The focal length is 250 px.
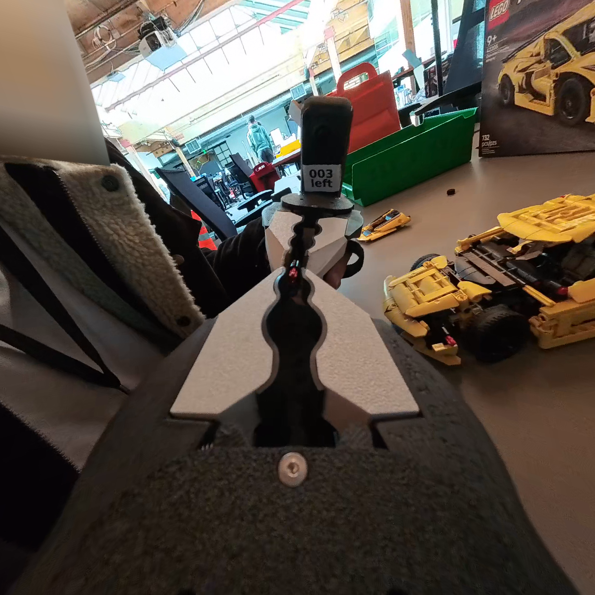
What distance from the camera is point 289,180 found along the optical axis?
1.564 meters

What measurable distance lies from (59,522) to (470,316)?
0.240 meters

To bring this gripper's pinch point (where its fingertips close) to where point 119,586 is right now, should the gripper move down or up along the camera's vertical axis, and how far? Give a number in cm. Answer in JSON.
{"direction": "down", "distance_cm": 5.8}

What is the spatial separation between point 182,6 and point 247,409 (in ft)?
19.778

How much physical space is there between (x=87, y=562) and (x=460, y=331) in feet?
0.837

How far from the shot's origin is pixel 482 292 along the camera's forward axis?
0.189m

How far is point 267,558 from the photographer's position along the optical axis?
3.9cm

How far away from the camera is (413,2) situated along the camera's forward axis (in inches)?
158.46

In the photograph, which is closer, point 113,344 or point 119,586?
point 119,586

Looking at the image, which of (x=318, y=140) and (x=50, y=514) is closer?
(x=50, y=514)

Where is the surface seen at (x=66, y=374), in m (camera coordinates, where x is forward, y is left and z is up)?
(0.203, 0.188, -0.062)

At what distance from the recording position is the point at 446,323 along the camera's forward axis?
21.0cm

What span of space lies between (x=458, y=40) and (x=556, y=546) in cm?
171.5

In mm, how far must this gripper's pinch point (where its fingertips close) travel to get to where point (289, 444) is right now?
127

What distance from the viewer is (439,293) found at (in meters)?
0.211

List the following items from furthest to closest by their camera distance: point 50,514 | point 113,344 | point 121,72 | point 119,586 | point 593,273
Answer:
point 121,72, point 113,344, point 593,273, point 50,514, point 119,586

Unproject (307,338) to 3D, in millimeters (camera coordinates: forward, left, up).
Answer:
(273, -11, -45)

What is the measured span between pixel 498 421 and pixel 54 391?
1.041 feet

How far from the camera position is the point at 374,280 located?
346 mm

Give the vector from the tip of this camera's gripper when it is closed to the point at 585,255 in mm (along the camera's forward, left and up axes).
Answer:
(37, -220, 17)

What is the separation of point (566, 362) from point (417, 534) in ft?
0.704

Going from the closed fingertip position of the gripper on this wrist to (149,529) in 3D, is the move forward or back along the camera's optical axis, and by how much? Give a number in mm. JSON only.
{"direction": "back", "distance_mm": 110}

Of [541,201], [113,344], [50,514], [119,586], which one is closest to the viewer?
[119,586]

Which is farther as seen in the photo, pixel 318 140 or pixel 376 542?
pixel 318 140

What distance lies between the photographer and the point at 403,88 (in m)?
3.580

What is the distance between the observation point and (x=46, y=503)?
14.6 cm

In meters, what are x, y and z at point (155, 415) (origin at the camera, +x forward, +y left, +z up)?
(0.063, 0.036, -0.030)
